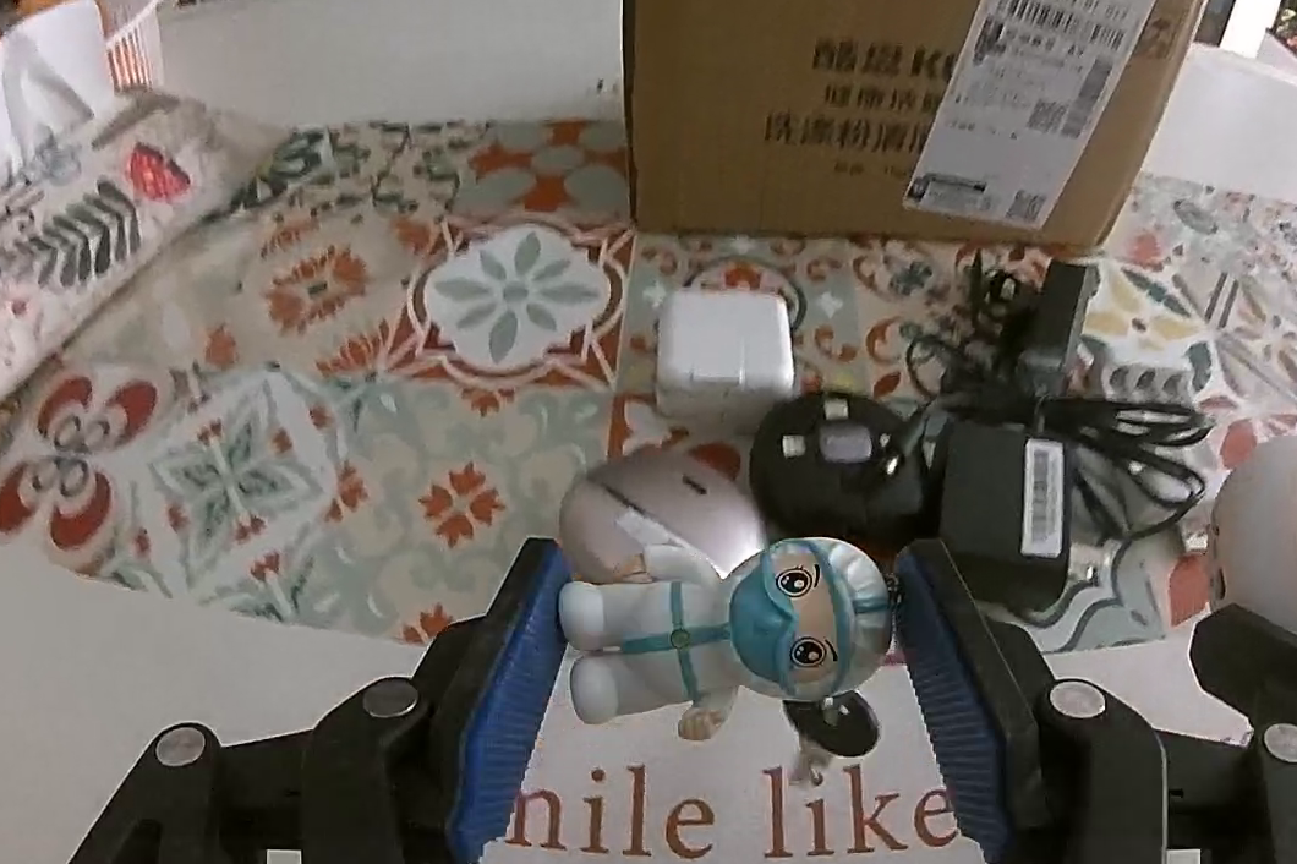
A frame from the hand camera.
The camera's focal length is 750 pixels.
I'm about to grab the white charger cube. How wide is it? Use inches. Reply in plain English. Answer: The white charger cube is roughly 2 inches across.
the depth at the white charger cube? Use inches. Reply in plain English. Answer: The distance from the camera to the white charger cube is 10 inches.
